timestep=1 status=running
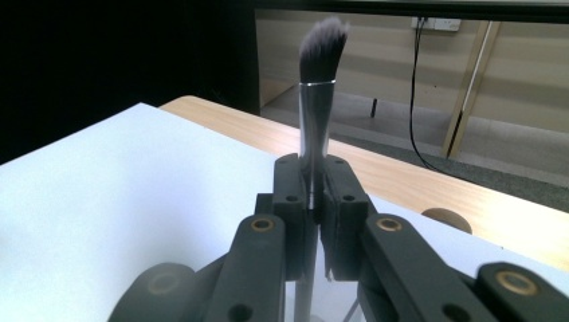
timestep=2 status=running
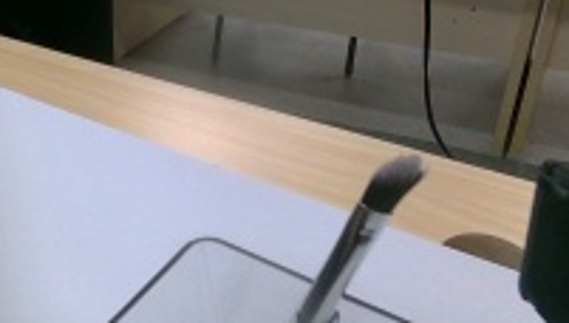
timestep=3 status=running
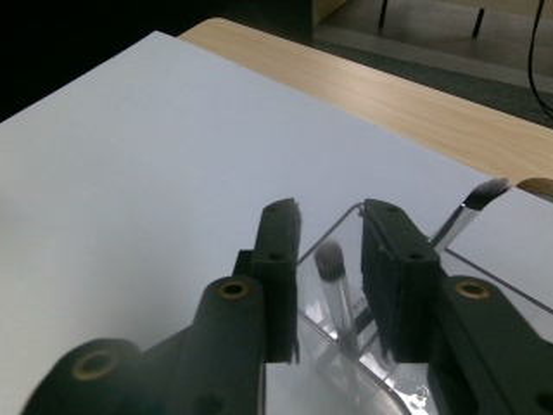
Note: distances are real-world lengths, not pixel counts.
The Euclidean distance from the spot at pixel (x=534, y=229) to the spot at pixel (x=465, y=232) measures 47 mm.
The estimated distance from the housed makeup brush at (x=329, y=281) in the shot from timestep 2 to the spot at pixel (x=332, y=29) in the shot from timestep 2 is 1404 mm.
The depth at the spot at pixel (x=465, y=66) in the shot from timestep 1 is 1146 mm.
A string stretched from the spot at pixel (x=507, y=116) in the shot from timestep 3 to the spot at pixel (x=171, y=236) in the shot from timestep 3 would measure 338 mm.
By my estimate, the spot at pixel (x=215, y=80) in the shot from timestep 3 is 449 mm from the camera.
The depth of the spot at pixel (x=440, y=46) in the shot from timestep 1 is 1152 mm.
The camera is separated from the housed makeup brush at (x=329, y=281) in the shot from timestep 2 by 156 mm.
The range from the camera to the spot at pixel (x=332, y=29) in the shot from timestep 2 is 1512 mm.
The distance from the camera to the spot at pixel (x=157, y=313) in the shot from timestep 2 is 161 mm.
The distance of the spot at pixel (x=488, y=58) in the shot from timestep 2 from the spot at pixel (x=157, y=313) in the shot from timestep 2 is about 1359 mm.
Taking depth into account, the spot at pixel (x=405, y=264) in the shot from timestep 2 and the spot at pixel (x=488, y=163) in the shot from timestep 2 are 1310 mm apart.
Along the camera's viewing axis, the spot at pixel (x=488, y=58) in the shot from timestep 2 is 1411 mm out.
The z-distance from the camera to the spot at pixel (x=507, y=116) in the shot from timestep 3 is 358 mm.
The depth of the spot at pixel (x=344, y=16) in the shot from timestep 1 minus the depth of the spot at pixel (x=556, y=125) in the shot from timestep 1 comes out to 232 mm.
